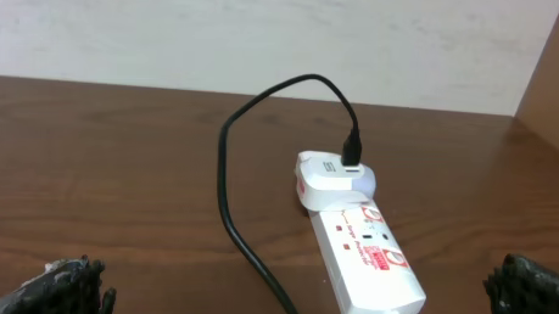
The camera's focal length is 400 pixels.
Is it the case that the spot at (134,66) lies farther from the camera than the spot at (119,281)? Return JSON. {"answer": true}
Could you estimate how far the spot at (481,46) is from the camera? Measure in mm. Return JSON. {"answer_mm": 633}
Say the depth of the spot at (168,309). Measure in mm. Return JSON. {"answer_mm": 275}
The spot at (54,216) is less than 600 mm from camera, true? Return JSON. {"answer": true}
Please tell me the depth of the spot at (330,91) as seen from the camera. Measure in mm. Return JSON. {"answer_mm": 634}
